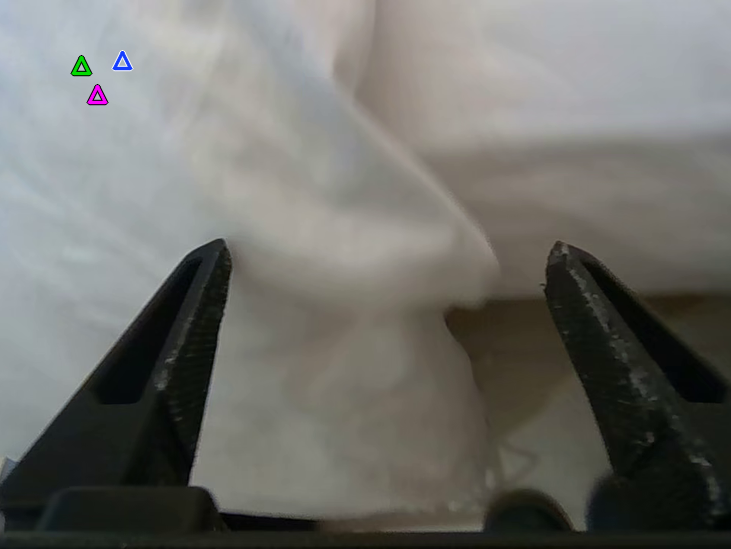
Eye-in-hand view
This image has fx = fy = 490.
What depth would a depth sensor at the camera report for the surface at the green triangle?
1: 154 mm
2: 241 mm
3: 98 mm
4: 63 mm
1
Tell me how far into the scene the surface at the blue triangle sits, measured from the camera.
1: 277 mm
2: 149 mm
2
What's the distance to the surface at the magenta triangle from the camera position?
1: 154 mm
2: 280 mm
1
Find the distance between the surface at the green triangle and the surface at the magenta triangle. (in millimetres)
11 mm
